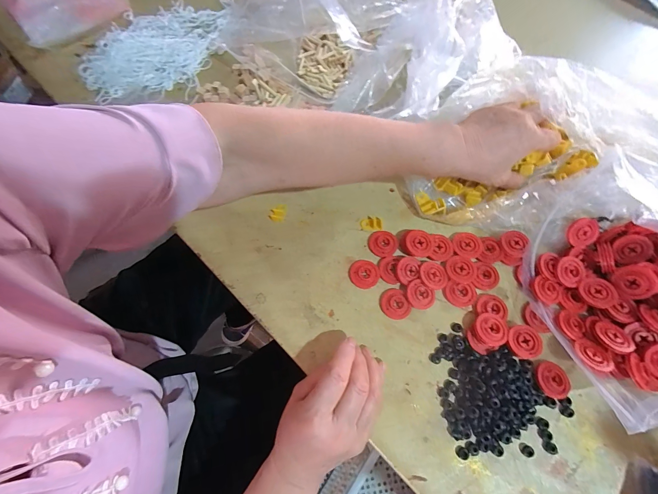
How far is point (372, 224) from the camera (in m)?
0.36
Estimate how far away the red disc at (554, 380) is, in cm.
29.1
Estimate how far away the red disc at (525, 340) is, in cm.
30.0
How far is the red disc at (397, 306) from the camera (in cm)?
32.1
